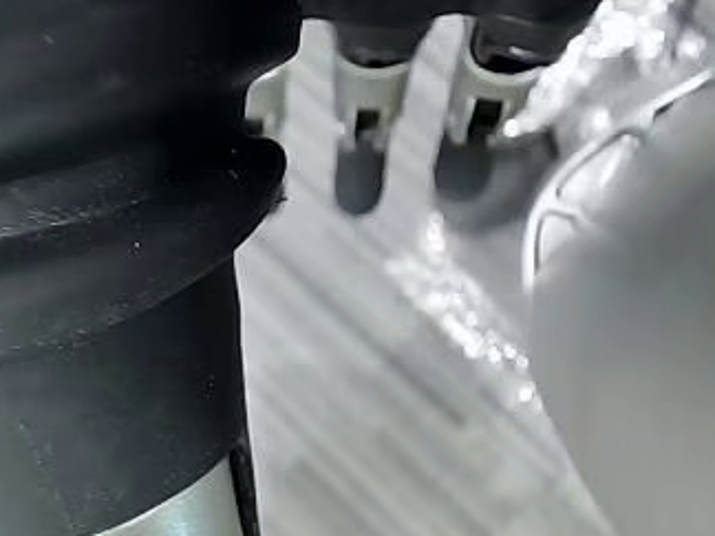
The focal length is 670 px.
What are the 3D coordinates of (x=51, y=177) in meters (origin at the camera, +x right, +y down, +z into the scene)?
(-0.028, -0.008, 0.058)

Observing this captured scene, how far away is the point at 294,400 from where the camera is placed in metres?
0.610

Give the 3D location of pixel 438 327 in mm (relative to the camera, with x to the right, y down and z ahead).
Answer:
(69, 53, 601)

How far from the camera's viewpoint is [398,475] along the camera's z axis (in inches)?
23.88

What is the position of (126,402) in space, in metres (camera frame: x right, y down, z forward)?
(-0.025, 0.014, 0.069)

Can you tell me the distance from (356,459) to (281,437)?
0.072m

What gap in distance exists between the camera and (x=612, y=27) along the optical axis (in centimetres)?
57.8

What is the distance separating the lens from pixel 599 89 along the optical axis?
1.905 ft

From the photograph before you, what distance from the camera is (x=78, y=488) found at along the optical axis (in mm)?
69

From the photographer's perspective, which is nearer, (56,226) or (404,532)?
(56,226)

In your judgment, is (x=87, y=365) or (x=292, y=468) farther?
(x=292, y=468)

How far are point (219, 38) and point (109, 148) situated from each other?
0.052 ft

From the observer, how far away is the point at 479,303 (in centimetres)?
59.7

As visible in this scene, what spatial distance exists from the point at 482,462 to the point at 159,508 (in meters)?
0.560

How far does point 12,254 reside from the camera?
0.057 metres

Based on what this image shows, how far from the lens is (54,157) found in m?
0.058

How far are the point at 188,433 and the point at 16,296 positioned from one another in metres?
0.028

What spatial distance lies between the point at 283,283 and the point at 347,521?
228 millimetres

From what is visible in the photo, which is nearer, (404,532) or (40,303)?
(40,303)

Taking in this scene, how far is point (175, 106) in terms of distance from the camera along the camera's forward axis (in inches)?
2.51
